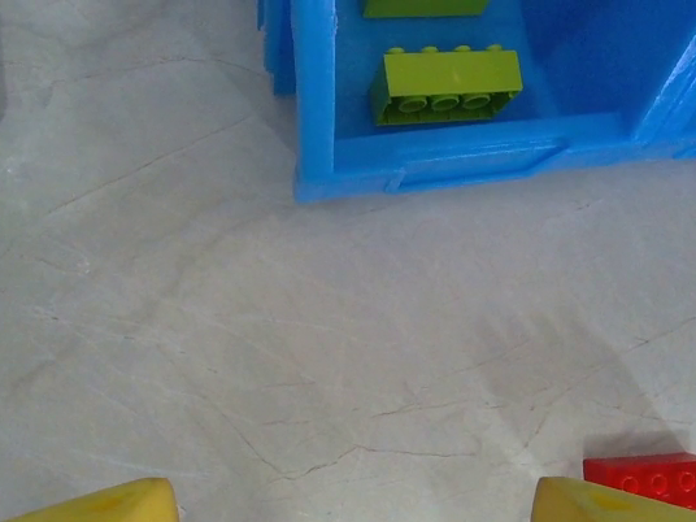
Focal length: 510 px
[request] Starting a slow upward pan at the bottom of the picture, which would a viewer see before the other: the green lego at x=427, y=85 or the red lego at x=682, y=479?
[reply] the red lego
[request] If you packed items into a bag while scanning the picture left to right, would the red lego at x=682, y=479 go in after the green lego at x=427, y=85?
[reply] yes
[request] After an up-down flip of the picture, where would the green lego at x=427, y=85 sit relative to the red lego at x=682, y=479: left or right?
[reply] left
